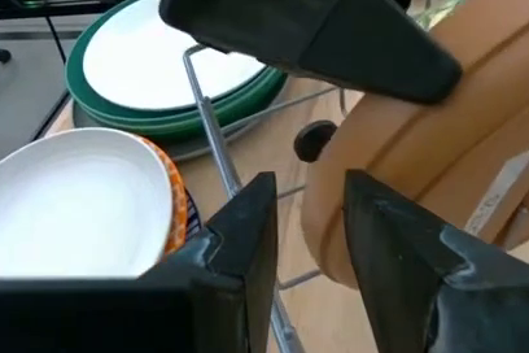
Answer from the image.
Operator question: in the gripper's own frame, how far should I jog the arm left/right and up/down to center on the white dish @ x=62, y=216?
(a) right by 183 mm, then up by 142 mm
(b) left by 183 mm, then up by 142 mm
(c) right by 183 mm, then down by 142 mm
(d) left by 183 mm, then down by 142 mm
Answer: d
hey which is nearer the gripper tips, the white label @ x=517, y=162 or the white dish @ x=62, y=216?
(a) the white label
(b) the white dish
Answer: a
